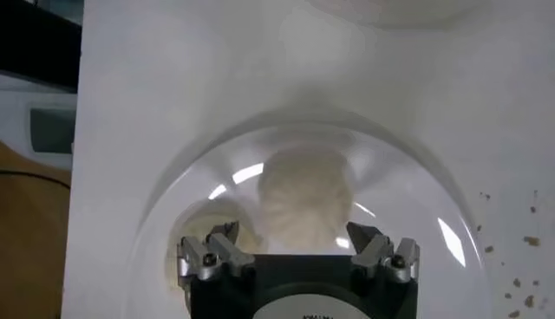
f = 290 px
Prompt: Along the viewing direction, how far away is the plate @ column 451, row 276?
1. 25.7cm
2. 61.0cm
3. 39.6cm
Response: 1.

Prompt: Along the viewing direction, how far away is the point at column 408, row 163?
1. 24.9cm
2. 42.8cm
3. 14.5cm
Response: 1.

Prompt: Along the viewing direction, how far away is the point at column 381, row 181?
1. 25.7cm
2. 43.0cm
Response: 1.

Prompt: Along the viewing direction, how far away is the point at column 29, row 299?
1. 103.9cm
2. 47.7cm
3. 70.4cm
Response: 1.

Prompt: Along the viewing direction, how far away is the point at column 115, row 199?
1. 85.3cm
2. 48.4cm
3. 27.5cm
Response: 3.

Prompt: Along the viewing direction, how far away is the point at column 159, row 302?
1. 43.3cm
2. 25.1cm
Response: 2.

